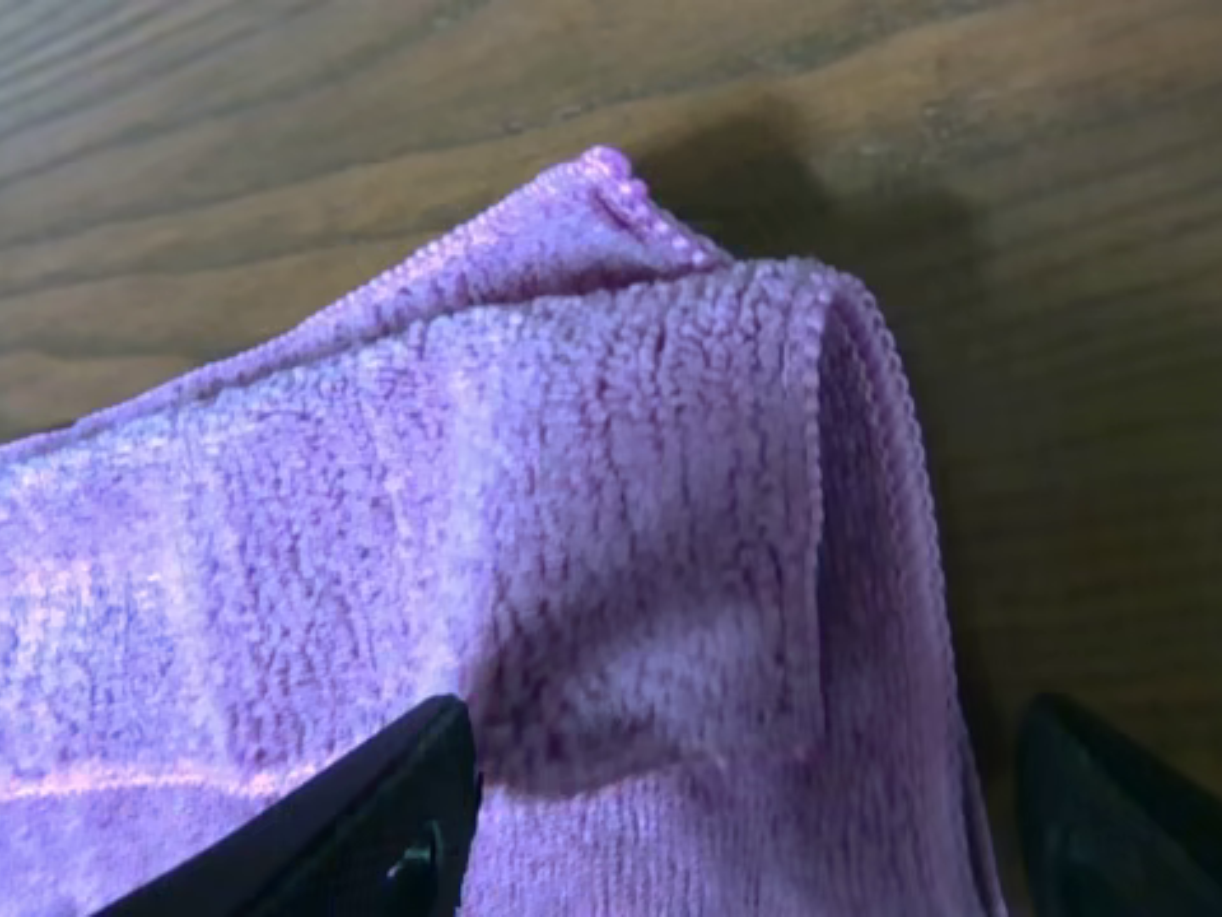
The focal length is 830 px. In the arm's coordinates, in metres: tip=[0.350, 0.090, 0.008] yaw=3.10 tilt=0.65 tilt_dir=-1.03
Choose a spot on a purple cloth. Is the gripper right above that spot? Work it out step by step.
Purple cloth: pixel (543, 495)
Where the gripper would land: (743, 752)
Offset right in the image ≈ -0.021 m
Offset up in the image ≈ 0.030 m
Image right, in the arm's axes = (cos(yaw), sin(yaw)) = (cos(3.10), sin(3.10)) = (-0.999, 0.042)
Image up, in the arm's axes = (-sin(yaw), cos(yaw)) = (-0.042, -0.999)
Move = offset right × image right + offset up × image up = -0.021 × (-0.999, 0.042) + 0.030 × (-0.042, -0.999) = (0.020, -0.031) m
Target = tip + move = (0.350, 0.090) + (0.020, -0.031) = (0.370, 0.059) m
Distance to move = √(0.020² + (-0.031)²) = 0.037 m
Lined up (within 0.02 m)? 0.037 ≥ 0.02, so no
